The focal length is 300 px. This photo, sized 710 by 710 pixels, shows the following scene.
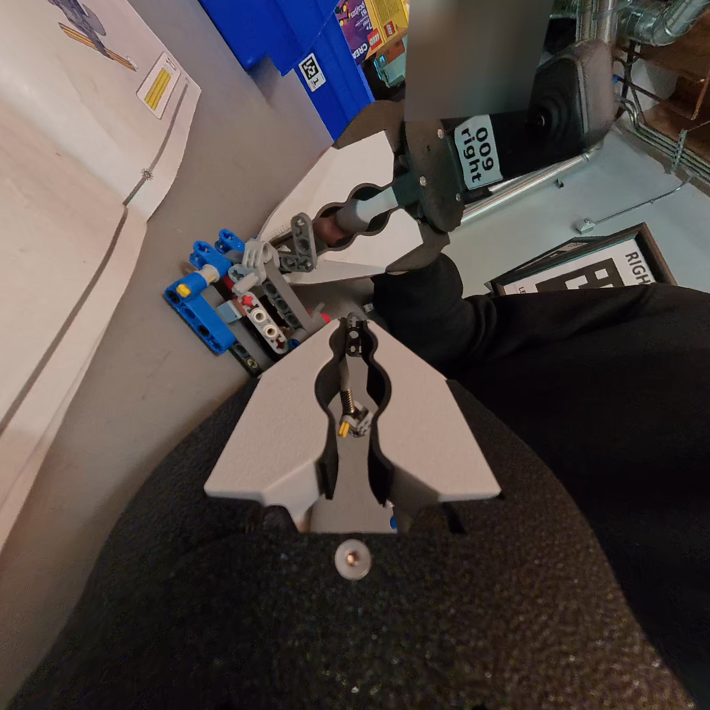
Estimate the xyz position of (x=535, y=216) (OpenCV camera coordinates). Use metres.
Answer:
(1.996, -1.534, 3.291)

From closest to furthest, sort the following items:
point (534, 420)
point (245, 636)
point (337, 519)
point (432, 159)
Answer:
point (245, 636) → point (337, 519) → point (432, 159) → point (534, 420)

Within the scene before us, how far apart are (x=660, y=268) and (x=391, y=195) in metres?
0.74

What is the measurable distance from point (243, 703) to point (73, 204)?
0.410 feet

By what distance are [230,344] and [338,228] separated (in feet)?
0.44

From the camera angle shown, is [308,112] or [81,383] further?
[308,112]

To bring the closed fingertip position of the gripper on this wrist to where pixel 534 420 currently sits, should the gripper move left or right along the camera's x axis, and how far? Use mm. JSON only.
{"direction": "right", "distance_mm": 184}

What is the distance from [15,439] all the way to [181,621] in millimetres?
56

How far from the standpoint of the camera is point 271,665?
0.130 feet

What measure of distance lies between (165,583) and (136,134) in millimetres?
151

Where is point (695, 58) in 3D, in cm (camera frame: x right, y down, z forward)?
(262.0, -228.4, 229.5)

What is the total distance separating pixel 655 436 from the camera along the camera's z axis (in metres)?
0.25

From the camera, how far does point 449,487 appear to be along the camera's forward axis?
0.214 ft

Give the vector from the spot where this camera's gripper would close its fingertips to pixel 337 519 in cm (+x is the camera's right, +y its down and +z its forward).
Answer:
(-1.0, 10.6, 1.3)

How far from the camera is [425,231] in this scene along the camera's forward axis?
191 millimetres

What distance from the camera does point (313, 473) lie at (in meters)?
0.07

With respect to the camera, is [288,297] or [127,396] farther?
[288,297]

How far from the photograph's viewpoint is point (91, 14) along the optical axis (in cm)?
12.3

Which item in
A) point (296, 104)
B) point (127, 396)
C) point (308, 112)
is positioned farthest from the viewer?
point (308, 112)

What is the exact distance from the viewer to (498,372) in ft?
1.18

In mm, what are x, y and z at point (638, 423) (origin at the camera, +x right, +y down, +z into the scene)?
(250, 60, 263)

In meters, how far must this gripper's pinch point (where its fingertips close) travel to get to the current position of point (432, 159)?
0.12

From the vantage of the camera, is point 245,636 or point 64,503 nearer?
point 245,636

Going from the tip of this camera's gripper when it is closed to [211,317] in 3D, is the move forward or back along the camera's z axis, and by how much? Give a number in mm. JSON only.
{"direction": "back", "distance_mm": 33}

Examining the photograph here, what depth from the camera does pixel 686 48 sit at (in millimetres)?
2363

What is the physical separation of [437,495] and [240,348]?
10.6 cm

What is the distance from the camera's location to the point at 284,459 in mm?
71
